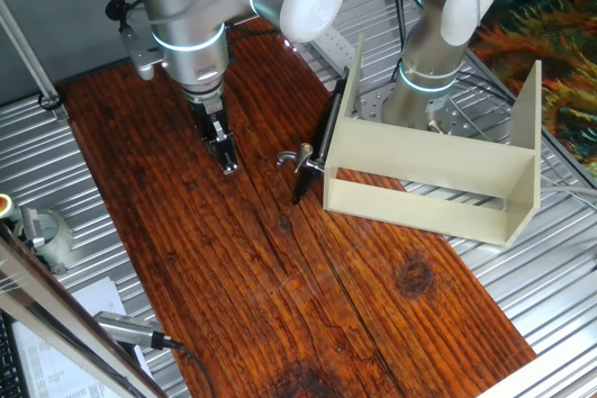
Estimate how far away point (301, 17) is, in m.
0.644
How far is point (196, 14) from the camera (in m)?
0.663
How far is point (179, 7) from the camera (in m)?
0.646
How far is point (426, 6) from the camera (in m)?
0.957
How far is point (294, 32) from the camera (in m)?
0.660
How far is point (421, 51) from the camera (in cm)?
103.5
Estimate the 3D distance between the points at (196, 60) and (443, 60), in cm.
53.3
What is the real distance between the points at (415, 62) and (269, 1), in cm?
49.6
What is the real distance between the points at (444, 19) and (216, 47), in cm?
44.3
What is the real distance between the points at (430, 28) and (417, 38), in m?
0.044
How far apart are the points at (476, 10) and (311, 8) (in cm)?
43.3
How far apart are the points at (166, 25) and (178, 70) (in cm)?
8.5
